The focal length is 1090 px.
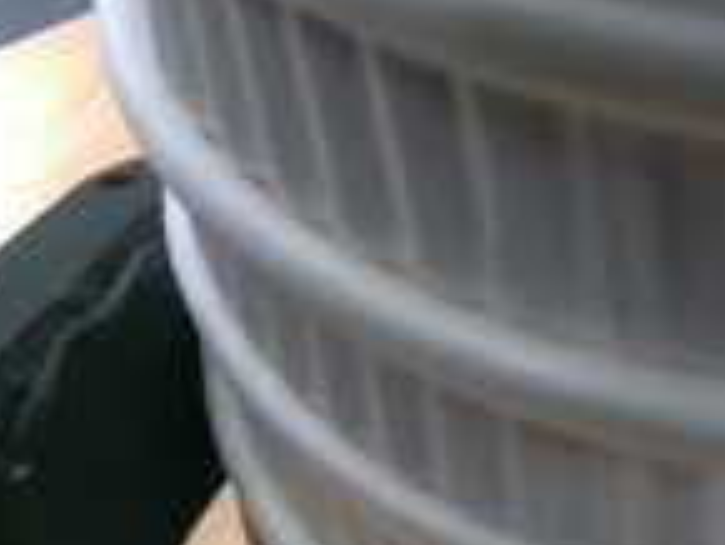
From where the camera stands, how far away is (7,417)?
0.078 m

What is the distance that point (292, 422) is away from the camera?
0.066m

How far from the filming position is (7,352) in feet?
0.258

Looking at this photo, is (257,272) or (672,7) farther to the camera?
(257,272)

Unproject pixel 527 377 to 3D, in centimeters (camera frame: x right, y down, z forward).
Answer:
(0.8, 0.5, 5.0)

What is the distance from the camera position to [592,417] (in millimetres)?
49

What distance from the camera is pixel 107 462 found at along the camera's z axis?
85mm

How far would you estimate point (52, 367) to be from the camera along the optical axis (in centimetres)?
8.0

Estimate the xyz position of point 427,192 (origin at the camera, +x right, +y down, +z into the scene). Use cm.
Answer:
(0.3, -0.4, 4.9)

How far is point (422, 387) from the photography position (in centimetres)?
5.6

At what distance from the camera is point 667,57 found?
3.9 centimetres

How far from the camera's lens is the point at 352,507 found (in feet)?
0.213

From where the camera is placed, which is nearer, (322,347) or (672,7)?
(672,7)

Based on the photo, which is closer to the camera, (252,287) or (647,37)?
(647,37)

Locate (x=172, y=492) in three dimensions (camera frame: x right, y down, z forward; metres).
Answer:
(-0.014, 0.017, 0.092)

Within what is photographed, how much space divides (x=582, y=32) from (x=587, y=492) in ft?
0.082

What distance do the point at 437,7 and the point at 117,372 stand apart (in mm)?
51

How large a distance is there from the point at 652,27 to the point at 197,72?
1.00 inches

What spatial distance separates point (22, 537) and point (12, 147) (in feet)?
1.092

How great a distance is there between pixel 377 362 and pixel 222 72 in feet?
0.053

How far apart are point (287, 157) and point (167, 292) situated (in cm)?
3.8
